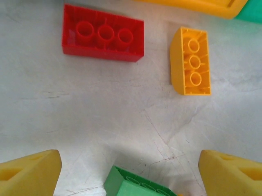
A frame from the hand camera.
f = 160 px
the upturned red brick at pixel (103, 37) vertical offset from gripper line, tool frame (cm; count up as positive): +6.0
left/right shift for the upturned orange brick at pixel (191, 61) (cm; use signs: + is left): -6.1
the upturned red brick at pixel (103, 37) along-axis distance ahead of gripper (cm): 7.2
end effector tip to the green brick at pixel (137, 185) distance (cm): 3.6
